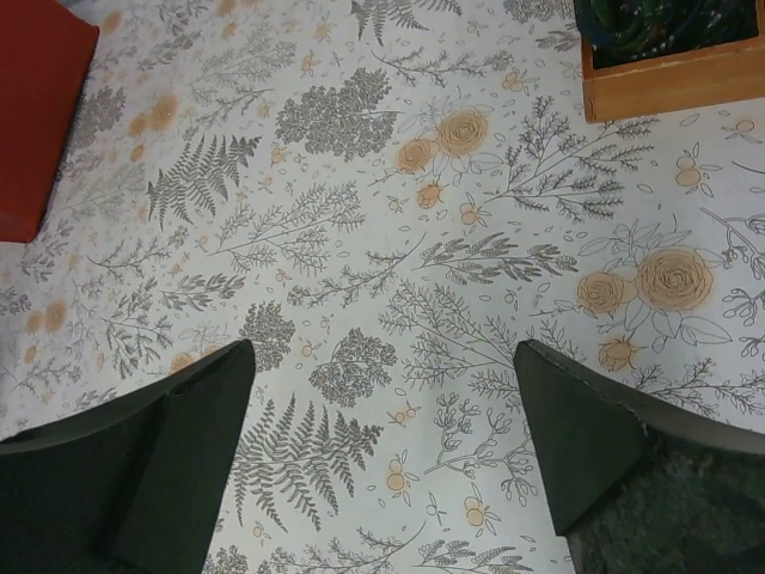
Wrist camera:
Could you tell me how far to the left or right the brown wooden tray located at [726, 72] is from the fingers, in cm? Return JSON. Count right as positive. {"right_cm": 19.2}
Along the tool's pointing axis, how far past the tip is the brown wooden tray, in cm? Return JSON. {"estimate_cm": 18.2}
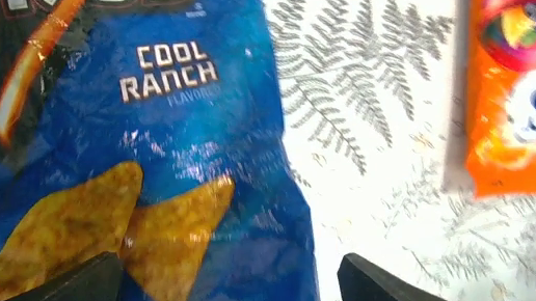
Could you tell me how far to the left or right the blue packet is from the fingers, in cm? Return JSON. Positive means right. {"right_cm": -5.2}
Along the tool's pointing axis, how far past the tip is the blue packet, in cm? Return JSON. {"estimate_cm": 3.2}
